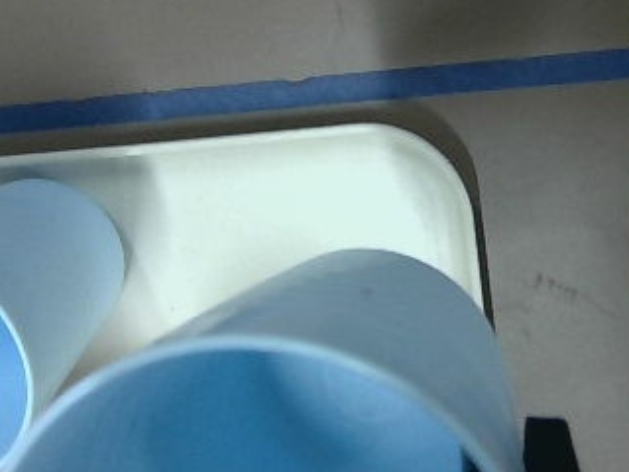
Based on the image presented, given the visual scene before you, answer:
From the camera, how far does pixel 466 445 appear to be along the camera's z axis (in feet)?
0.425

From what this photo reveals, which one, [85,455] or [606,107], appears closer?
[85,455]

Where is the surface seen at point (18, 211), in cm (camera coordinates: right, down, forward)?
(-9.0, -0.8, 29.8)

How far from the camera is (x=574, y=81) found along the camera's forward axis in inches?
11.22

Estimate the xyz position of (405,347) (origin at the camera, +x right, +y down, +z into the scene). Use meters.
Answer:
(0.015, 0.019, 0.155)

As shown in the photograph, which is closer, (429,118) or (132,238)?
(429,118)

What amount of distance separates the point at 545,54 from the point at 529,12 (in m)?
0.014

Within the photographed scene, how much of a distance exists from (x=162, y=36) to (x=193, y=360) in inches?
5.96

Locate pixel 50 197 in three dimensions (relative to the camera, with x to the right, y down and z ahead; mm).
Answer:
(-86, -13, 317)

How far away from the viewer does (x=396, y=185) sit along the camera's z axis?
309mm

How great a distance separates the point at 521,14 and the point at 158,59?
4.86 inches

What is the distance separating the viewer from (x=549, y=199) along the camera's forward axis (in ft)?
0.988

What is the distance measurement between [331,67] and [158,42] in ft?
0.195

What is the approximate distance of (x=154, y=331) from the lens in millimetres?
350

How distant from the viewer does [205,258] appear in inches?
13.17

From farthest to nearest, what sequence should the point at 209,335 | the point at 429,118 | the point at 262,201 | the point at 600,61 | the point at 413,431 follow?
the point at 262,201
the point at 429,118
the point at 600,61
the point at 413,431
the point at 209,335

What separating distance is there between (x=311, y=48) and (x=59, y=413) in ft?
0.574

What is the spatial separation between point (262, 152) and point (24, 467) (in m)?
0.177

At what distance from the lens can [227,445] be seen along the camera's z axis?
0.201 metres

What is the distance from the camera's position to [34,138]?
33.5cm

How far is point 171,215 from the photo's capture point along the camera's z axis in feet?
1.085

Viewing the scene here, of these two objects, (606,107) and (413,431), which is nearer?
(413,431)

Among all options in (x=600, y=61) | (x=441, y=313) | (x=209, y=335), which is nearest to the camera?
(x=209, y=335)
